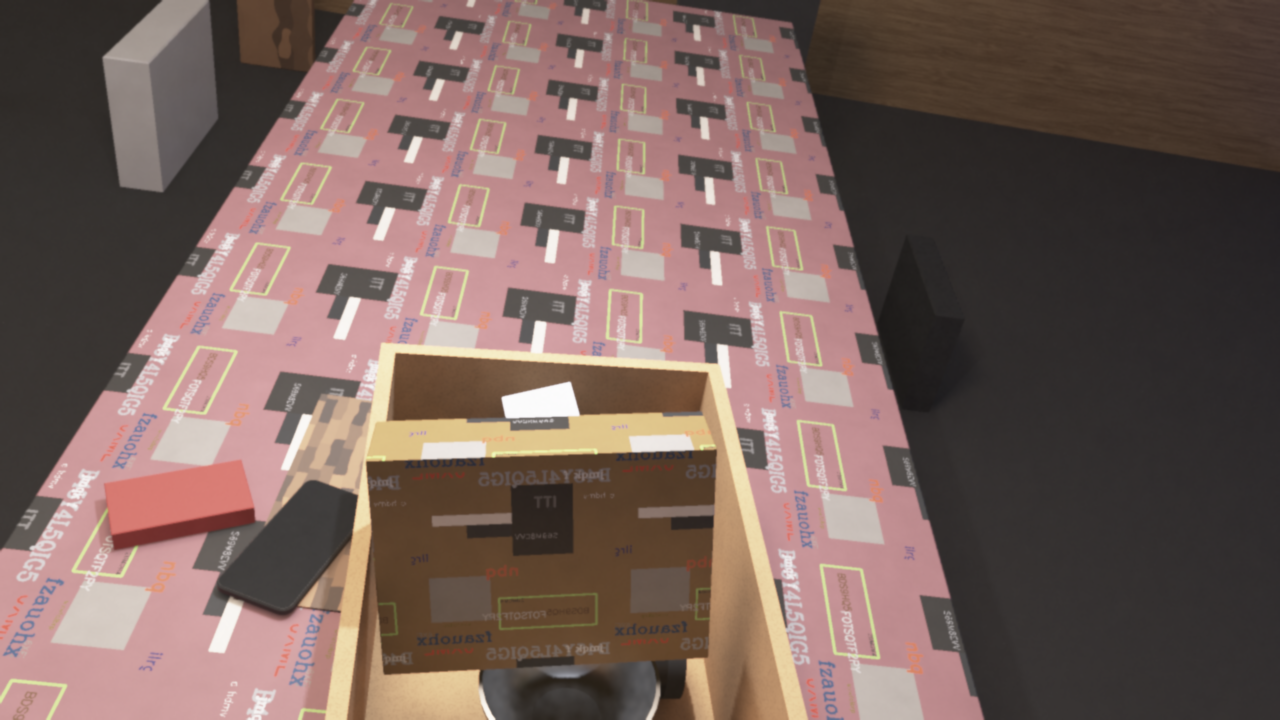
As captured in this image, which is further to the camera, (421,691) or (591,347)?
(591,347)

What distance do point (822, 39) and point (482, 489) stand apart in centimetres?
396.2

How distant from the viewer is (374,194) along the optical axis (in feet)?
5.00

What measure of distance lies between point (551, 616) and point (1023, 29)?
4.10m

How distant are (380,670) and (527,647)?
177 mm

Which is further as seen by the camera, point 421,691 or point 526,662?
point 421,691

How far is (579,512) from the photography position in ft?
2.50

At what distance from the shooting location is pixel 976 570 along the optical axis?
2460 millimetres

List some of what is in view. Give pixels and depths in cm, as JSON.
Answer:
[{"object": "box", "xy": [178, 504], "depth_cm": 100.1}]

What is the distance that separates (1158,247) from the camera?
3864 mm

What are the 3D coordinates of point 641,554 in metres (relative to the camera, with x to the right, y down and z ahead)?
(0.001, 0.134, 0.781)

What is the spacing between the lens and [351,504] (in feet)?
3.43

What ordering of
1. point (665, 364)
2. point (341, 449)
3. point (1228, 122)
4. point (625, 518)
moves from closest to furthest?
point (625, 518), point (665, 364), point (341, 449), point (1228, 122)

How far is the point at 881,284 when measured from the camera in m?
3.39

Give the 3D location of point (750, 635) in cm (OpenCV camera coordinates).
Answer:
(8.1, 20.1, 82.8)

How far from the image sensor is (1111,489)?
2.76m

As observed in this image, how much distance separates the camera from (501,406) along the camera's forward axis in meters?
1.02

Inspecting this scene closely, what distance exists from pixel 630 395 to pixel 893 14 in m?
3.69
